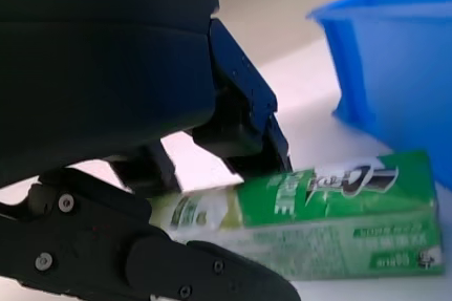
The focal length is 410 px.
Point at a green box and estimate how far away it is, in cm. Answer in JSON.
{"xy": [315, 218], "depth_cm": 12.1}
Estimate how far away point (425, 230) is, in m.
0.108
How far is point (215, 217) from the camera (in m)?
0.139
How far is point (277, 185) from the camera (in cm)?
13.4
